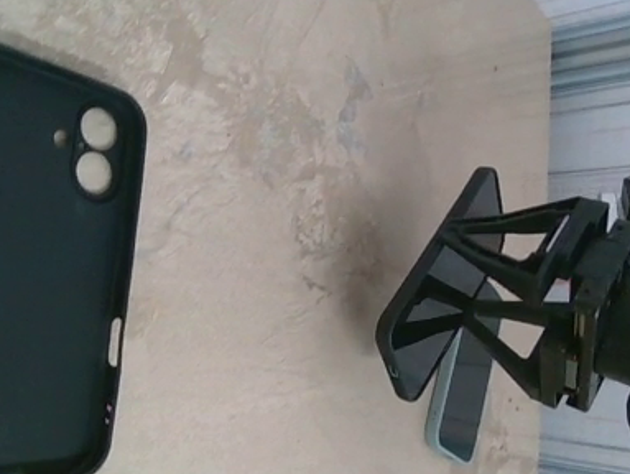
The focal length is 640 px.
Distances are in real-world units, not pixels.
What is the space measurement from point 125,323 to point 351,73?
0.225 metres

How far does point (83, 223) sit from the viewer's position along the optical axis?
0.246 meters

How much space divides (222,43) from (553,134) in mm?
566

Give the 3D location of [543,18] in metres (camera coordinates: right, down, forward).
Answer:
(0.246, -0.233, 0.695)

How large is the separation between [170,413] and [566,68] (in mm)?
657

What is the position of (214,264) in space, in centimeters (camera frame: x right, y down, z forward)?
(-4.7, 1.3, 30.5)

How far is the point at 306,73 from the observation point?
36.7 centimetres

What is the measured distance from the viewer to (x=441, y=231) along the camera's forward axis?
362mm

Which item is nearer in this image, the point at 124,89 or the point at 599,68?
the point at 124,89

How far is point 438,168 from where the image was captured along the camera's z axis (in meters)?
0.492

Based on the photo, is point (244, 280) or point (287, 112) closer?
point (244, 280)

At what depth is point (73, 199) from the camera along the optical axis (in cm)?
24.4

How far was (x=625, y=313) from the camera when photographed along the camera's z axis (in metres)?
0.321

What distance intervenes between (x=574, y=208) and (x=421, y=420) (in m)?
0.205

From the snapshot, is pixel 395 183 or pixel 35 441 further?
pixel 395 183

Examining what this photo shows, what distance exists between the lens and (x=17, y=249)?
225 mm

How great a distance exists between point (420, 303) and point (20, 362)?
0.695 feet

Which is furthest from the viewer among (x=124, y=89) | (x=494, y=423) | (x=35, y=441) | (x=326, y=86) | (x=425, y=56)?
(x=494, y=423)

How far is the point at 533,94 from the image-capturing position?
0.667 m

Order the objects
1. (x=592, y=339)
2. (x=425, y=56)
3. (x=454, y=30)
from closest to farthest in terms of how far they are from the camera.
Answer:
1. (x=592, y=339)
2. (x=425, y=56)
3. (x=454, y=30)

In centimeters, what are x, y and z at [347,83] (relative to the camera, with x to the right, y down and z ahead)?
(2.0, -9.4, 39.9)

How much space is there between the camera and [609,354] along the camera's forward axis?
325mm

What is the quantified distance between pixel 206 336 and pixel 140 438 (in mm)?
55
